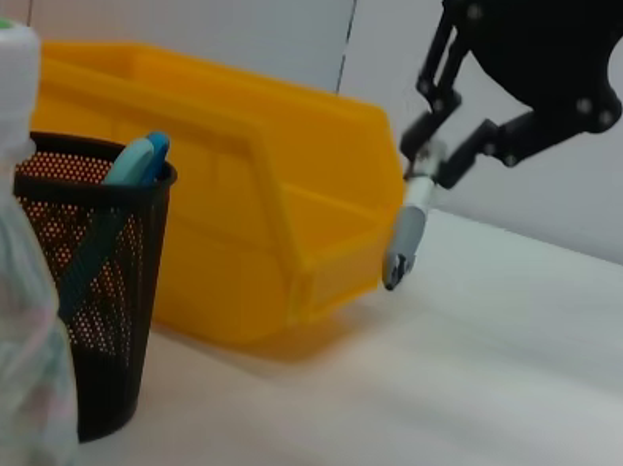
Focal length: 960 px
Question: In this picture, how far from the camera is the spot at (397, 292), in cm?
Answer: 62.7 cm

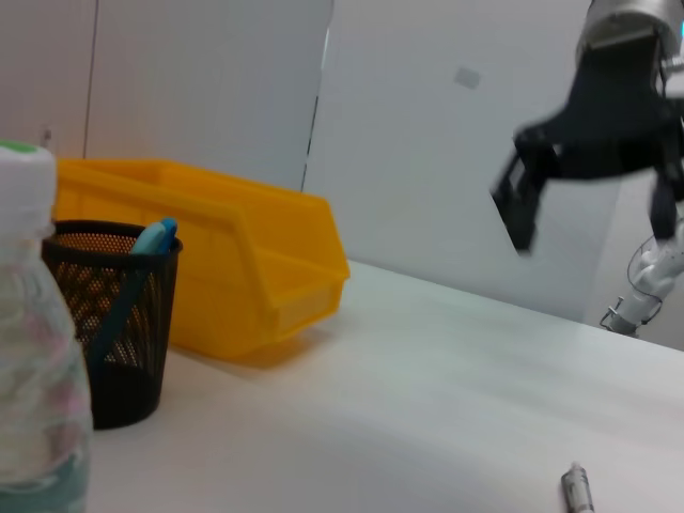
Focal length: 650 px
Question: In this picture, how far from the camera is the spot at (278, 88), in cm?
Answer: 80.9 cm

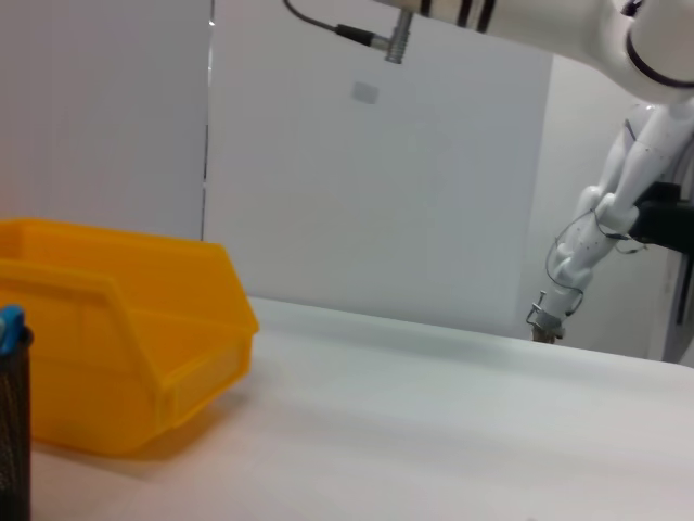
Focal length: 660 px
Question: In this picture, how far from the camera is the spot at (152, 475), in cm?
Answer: 40.3 cm

